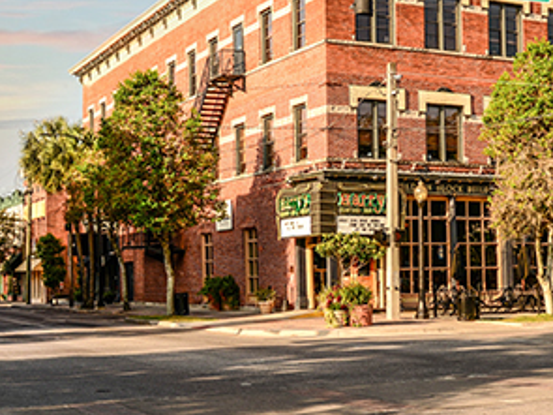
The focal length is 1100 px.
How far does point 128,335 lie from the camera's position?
34.7m

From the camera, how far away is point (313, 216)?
4054 cm

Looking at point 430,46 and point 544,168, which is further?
point 430,46

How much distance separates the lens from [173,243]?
55.6 m

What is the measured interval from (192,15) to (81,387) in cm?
3855

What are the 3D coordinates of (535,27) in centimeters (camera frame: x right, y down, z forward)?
(1082, -754, 4511)

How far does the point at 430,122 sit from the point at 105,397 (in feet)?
93.1

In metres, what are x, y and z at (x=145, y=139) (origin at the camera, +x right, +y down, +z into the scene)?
(-5.05, -2.66, 43.89)

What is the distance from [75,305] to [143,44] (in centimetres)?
1578

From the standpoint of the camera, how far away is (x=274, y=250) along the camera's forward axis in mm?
44567

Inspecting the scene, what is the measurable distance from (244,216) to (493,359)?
27906mm

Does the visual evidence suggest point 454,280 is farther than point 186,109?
No

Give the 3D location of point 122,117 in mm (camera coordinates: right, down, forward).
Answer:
(-5958, -3556, 44193)

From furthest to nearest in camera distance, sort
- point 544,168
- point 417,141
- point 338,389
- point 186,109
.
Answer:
point 186,109
point 417,141
point 544,168
point 338,389

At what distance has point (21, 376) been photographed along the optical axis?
67.3 ft

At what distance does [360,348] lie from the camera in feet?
81.1

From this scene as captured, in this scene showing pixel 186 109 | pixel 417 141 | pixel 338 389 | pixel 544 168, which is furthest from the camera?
pixel 186 109

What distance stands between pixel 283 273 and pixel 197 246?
1119cm

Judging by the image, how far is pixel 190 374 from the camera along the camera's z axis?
1972 cm

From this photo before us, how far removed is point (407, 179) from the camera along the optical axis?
137 feet

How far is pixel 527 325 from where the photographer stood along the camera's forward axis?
31.9 metres

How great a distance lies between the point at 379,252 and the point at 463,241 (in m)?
5.65
